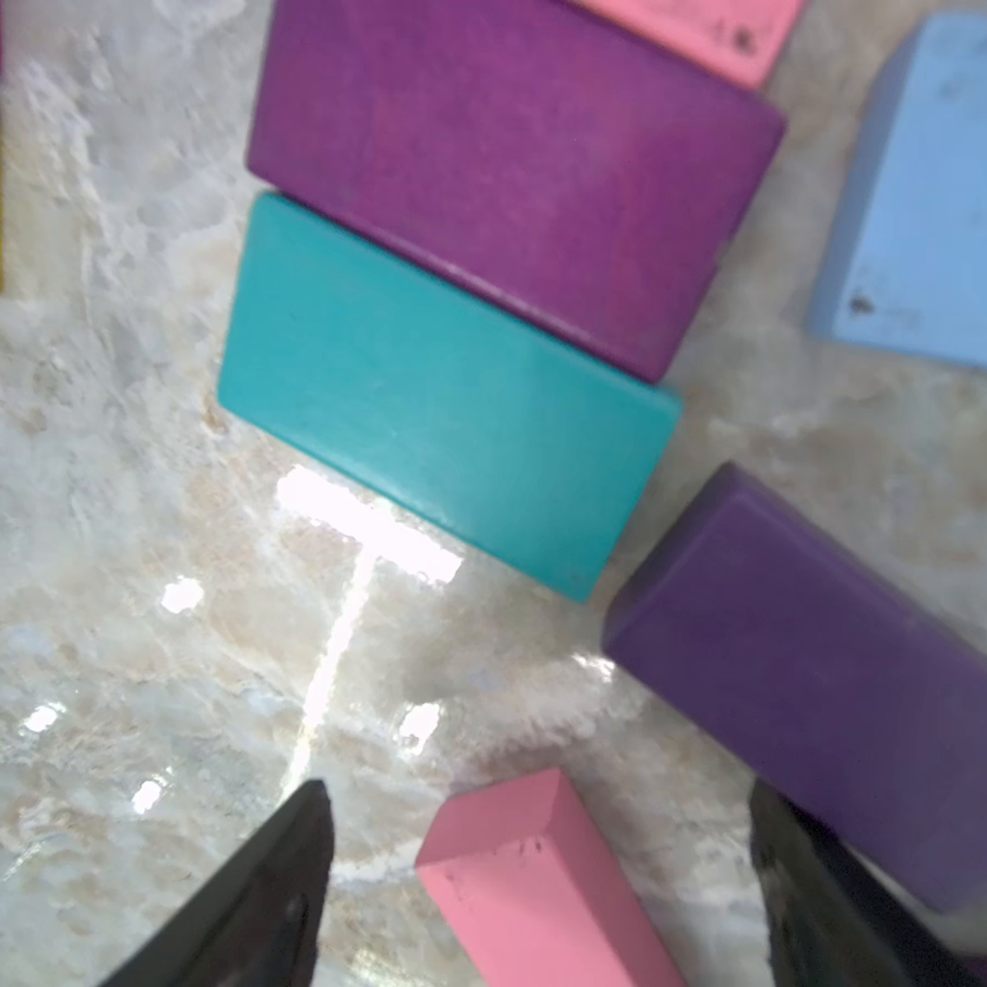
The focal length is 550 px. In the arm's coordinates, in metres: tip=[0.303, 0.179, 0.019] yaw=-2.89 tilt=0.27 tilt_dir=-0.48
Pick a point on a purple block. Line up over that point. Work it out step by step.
Purple block: at (854, 725)
Where the gripper would land: (553, 809)
Offset right in the image ~ 0.042 m
Offset up in the image ~ 0.027 m
Image right, in the arm's axes = (cos(yaw), sin(yaw)) = (cos(-2.89), sin(-2.89)) = (-0.969, -0.249)
Image up, in the arm's axes = (-sin(yaw), cos(yaw)) = (0.249, -0.969)
Move = offset right * image right + offset up * image up = 0.042 * (-0.969, -0.249) + 0.027 * (0.249, -0.969) = (-0.034, -0.037) m
Target = tip + move = (0.303, 0.179) + (-0.034, -0.037) = (0.269, 0.142) m
Distance to move = sqrt((-0.034)**2 + (-0.037)**2) = 0.050 m
Already lined up (within 0.02 m)? 0.050 >= 0.02, so no
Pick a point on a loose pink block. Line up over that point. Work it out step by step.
Loose pink block: at (530, 889)
Where the gripper would land: (553, 809)
Offset right in the image ~ -0.002 m
Offset up in the image ~ -0.013 m
Image right, in the arm's axes = (cos(yaw), sin(yaw)) = (cos(-2.89), sin(-2.89)) = (-0.969, -0.249)
Image up, in the arm's axes = (-sin(yaw), cos(yaw)) = (0.249, -0.969)
Move = offset right * image right + offset up * image up = -0.002 * (-0.969, -0.249) + (-0.013) * (0.249, -0.969) = (-0.001, 0.013) m
Target = tip + move = (0.303, 0.179) + (-0.001, 0.013) = (0.302, 0.192) m
Distance to move = sqrt((-0.001)**2 + 0.013**2) = 0.013 m
Already lined up (within 0.02 m)? 0.013 < 0.02, so yes
